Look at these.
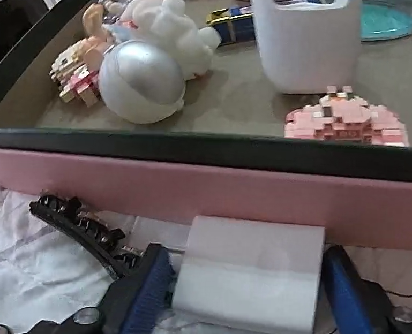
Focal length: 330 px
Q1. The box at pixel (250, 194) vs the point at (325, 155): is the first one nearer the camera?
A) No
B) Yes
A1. A

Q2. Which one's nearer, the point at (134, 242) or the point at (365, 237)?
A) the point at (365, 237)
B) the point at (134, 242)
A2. A

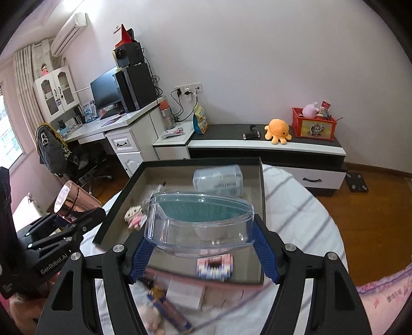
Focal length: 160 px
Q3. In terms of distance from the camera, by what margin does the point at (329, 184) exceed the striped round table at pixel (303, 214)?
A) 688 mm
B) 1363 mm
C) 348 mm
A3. A

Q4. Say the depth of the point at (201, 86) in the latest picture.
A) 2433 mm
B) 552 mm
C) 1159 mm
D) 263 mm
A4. C

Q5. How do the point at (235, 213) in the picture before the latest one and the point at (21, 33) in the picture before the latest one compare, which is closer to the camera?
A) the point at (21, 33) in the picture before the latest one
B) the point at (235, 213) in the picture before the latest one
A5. B

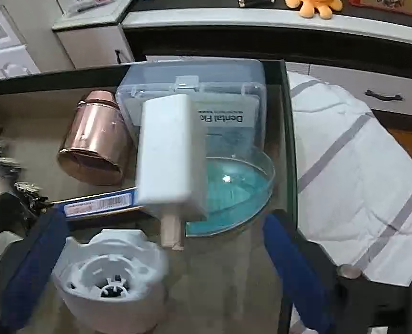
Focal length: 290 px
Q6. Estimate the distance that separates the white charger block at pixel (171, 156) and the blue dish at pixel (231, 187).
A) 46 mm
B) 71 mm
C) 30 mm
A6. B

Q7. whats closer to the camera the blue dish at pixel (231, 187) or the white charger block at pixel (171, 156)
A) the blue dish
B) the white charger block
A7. B

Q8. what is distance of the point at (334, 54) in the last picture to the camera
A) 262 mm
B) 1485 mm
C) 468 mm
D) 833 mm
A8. D

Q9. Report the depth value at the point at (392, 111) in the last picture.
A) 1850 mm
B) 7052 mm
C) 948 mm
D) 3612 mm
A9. C

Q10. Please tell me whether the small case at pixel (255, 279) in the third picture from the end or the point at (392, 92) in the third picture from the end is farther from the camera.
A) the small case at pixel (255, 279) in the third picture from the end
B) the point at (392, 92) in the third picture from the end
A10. B

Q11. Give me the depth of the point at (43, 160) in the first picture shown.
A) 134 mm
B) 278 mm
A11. A

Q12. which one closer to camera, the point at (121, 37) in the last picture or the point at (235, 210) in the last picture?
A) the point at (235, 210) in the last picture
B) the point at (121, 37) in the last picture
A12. A

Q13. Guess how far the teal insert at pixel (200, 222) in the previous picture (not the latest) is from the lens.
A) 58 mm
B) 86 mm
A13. B

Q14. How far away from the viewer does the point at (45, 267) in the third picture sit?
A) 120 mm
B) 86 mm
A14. B

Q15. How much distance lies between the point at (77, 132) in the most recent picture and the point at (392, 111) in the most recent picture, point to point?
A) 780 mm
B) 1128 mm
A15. B

